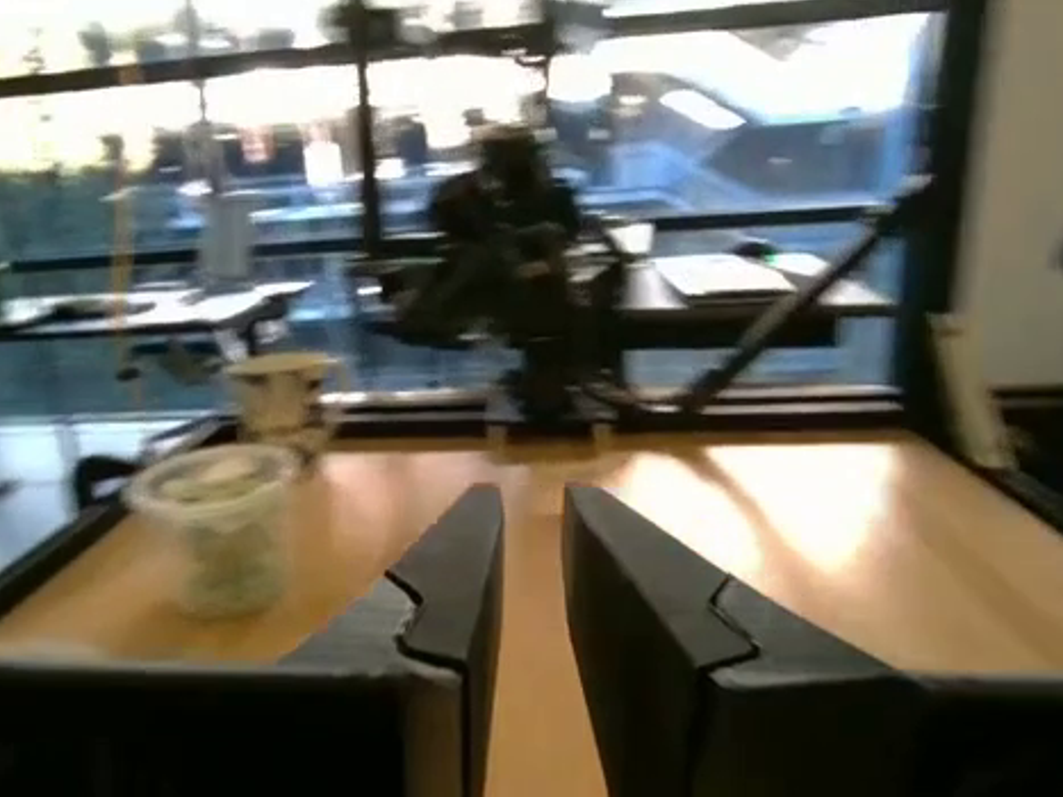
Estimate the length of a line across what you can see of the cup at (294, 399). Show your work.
True size ≈ 11.6 cm
Opposite edges: (224, 372), (338, 417)
Size in pixels = √((338 − 224)² + (417 − 372)²) = 123 px
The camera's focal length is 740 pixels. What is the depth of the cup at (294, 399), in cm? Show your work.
Distance from the camera = focal length × true size ÷ size in pixels = 740 × 11.6 ÷ 123 = 69.8 cm
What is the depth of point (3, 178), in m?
3.443
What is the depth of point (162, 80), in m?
3.317
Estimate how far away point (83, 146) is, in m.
3.385
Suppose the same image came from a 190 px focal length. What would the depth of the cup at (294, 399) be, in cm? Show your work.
Distance from the camera = focal length × true size ÷ size in pixels = 190 × 11.6 ÷ 123 = 17.9 cm
